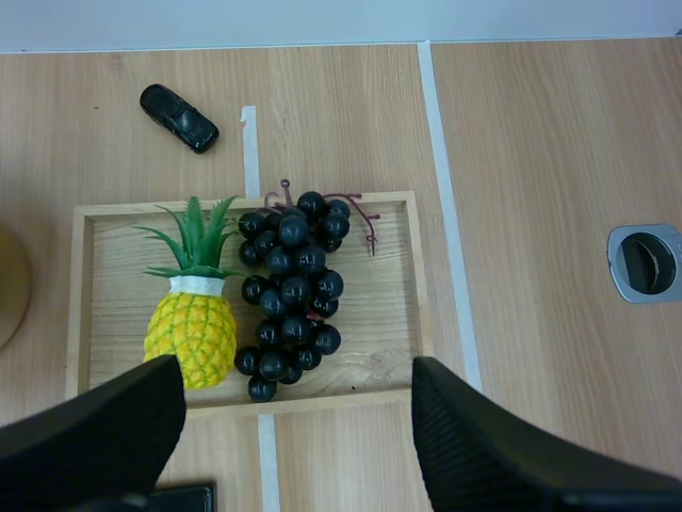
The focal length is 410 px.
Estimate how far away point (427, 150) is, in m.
0.364
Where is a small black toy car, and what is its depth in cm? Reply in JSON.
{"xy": [160, 101], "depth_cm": 33.1}
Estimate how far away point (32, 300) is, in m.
0.316
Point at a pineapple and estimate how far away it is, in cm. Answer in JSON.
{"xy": [193, 328], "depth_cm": 25.9}
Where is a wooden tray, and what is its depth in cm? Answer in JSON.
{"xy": [382, 317], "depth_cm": 32.5}
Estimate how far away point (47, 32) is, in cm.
33.6
